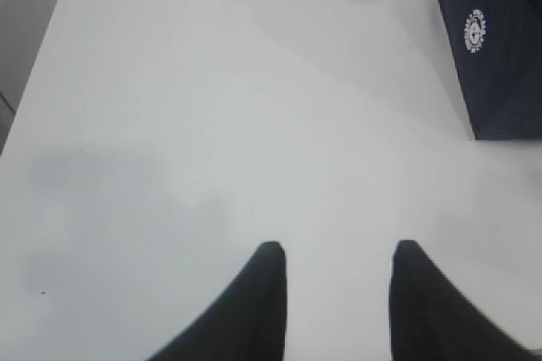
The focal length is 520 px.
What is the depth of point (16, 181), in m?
0.400
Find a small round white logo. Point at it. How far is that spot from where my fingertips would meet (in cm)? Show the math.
Where the fingertips would meet: at (340, 295), depth: about 12.0 cm
Small round white logo: at (475, 24), depth: about 41.5 cm
Forward = object depth - fingertip depth = 41.5 - 12.0 = 29.5 cm
Right of the fingertips: about 11.4 cm
Down from the fingertips: about -12.7 cm
Straight-line distance = sqrt(forward^2 + right^2 + down^2) = sqrt(29.5^2 + 11.4^2 + (-12.7)^2) = 34.1 cm
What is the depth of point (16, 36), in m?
0.646
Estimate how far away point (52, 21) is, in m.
0.510
